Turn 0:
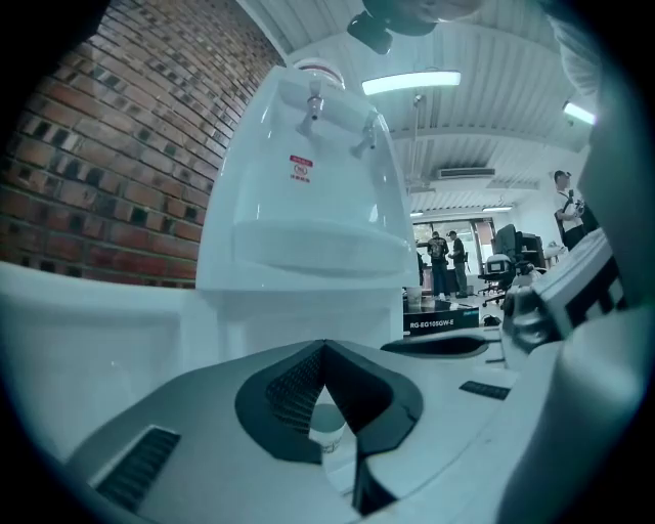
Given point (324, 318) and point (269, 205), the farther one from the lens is point (324, 318).
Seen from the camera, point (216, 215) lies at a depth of 0.109 m.
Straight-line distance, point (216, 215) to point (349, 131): 0.304 m.
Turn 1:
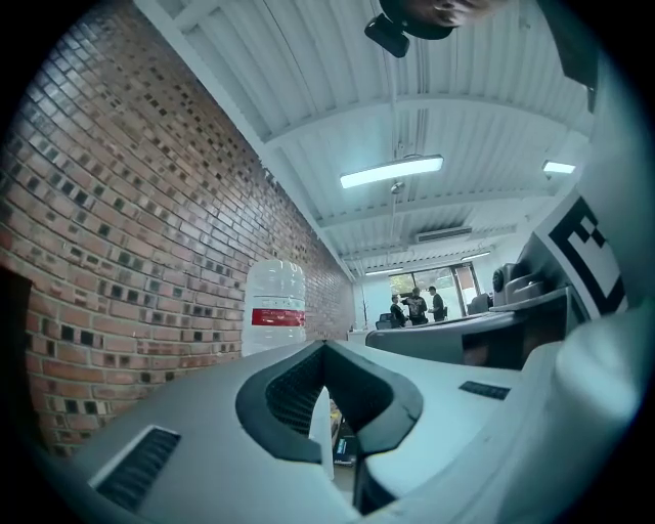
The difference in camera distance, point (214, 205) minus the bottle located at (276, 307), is 0.256 m.
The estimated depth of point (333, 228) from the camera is 3.072 m.
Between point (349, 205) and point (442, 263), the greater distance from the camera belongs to point (442, 263).
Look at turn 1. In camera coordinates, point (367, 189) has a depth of 2.210 m.
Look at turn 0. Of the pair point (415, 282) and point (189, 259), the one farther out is point (189, 259).
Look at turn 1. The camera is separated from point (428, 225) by 3.095 m.
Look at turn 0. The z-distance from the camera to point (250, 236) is 0.114 m.
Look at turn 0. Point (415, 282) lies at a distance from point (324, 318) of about 0.148 m.
